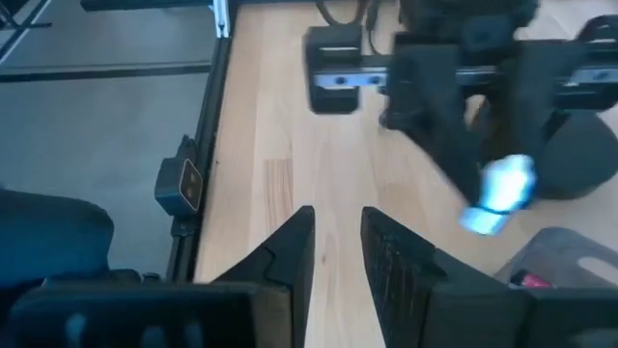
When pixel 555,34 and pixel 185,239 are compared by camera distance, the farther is pixel 555,34.
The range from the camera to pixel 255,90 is 45.2 cm.
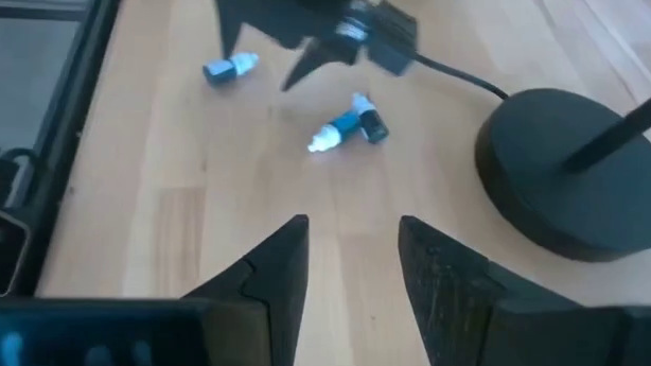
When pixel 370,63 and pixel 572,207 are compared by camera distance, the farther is pixel 370,63.
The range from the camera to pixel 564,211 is 25.0 cm.
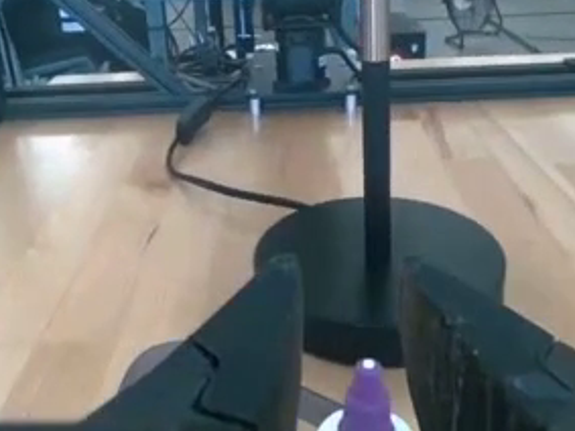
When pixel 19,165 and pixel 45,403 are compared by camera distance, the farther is pixel 19,165.
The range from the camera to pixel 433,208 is 45.0 cm.
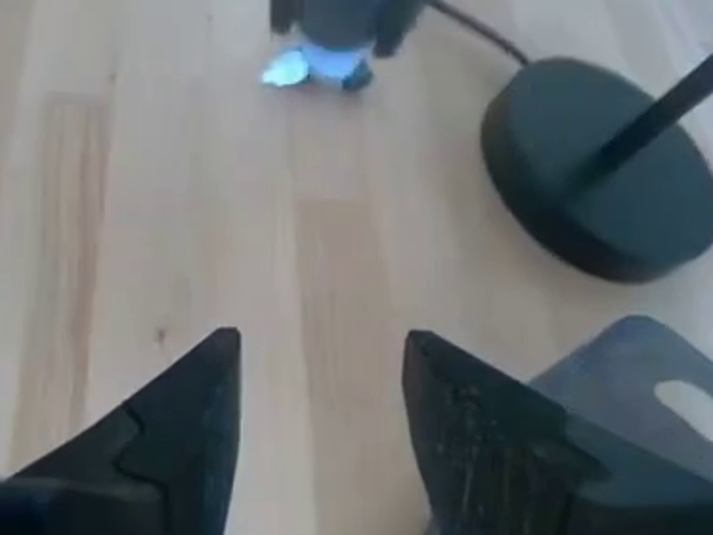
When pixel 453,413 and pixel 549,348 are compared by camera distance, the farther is pixel 549,348.
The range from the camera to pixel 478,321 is 33.0 cm.
